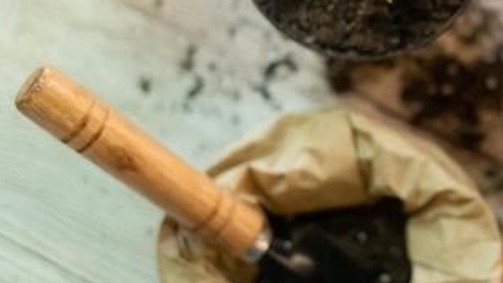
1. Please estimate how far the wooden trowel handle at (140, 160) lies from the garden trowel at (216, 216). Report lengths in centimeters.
around 4.8 cm
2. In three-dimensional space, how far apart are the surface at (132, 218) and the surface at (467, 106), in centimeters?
around 14.4 cm
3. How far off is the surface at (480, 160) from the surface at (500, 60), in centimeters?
around 4.2 cm
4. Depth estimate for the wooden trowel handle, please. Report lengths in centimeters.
around 58.7 cm
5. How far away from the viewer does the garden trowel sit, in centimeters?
around 62.3 cm
